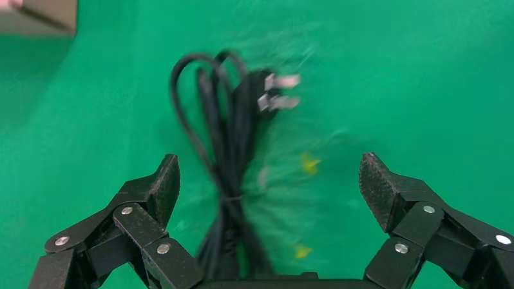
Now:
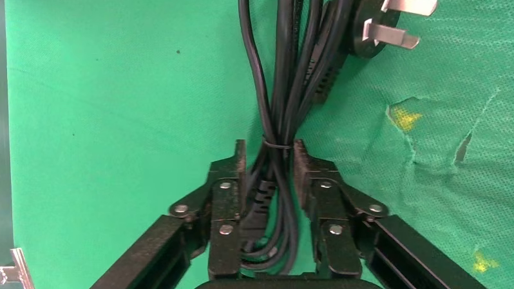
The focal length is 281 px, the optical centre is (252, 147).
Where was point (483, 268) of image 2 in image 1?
[305, 253]
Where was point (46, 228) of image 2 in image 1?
out of view
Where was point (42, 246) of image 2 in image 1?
out of view
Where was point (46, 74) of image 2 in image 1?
out of view
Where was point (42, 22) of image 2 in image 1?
out of view
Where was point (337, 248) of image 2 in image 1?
on the gripper
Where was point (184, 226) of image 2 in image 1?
on the gripper
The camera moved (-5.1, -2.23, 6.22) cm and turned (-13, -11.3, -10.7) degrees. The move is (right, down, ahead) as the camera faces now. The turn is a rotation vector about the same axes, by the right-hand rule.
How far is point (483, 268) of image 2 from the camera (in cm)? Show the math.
In image 1: (305, 253)
Lens distortion: small
With the camera's turn undone = (305, 253) rotated by (13, 11.3, 10.7) degrees = (345, 201)
Parallax in x = 345 − 483 = -138 px
Pixels from centre = 345 − 252 = 93 px
Depth = (focal length × move right − pixels from centre × move ahead) / parallax = (281 × (-5.1) − 93 × 6.22) / (-138) = (-1433.1 − 578.46) / (-138) = -2011.56 / (-138) = 14.6 cm
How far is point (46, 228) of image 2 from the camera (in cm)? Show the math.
In image 1: out of view, so can't triangulate
Depth ≈ 31.8 cm
